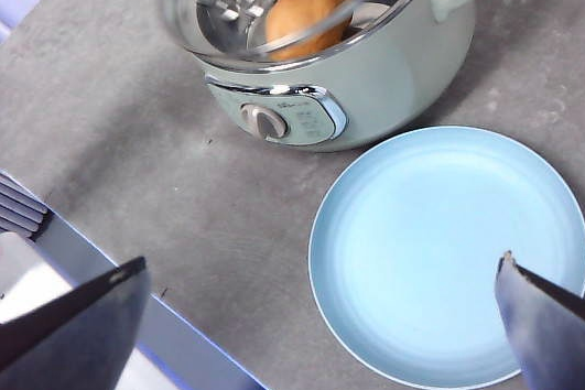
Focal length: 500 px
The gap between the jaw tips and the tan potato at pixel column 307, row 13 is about 12.5 inches.
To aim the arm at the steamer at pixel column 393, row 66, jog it 2.0 inches right and 0.6 inches up.
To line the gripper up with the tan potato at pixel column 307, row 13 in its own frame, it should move 0.5 inches left and 1.9 inches up.
